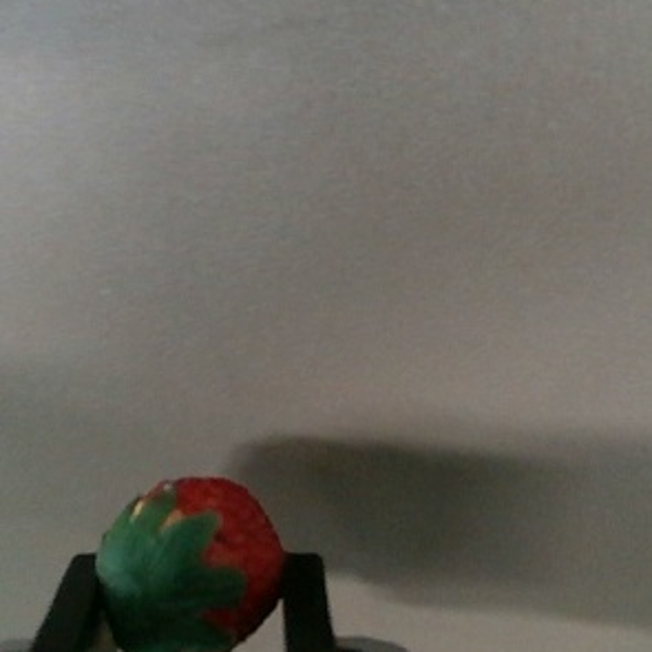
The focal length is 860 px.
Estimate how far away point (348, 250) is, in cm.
13.7
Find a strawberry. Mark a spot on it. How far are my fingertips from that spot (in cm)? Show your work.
Where the fingertips would meet: at (196, 600), depth ≈ 16.4 cm
Strawberry: at (191, 555), depth ≈ 13.7 cm
Forward = object depth - fingertip depth = 13.7 - 16.4 = -2.7 cm
Right of the fingertips ≈ 0.1 cm
Down from the fingertips ≈ -1.7 cm
Distance = √(forward² + right² + down²) = √((-2.7)² + 0.1² + (-1.7)²) = 3.2 cm
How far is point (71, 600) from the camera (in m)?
0.142
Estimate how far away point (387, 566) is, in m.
0.165
